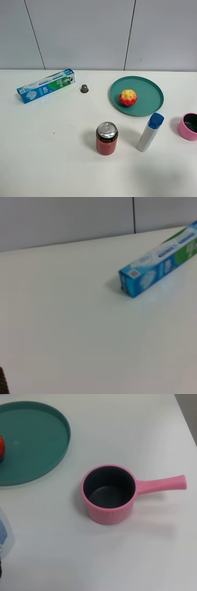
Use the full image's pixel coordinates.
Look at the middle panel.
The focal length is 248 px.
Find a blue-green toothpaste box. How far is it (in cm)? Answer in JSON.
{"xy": [166, 256], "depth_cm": 51.0}
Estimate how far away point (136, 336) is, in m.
0.455
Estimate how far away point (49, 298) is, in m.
0.541
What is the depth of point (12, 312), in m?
0.522
